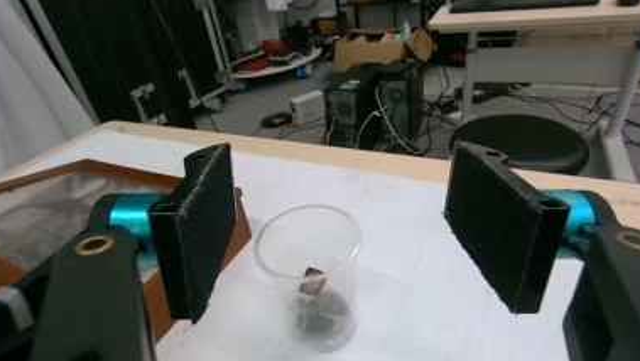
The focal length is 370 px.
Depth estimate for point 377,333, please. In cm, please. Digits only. 27.7
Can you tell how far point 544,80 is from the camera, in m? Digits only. 1.574
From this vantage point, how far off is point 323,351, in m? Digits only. 0.267
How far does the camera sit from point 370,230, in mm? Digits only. 375
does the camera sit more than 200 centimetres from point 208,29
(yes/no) Yes
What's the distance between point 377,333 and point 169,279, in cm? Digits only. 23.6
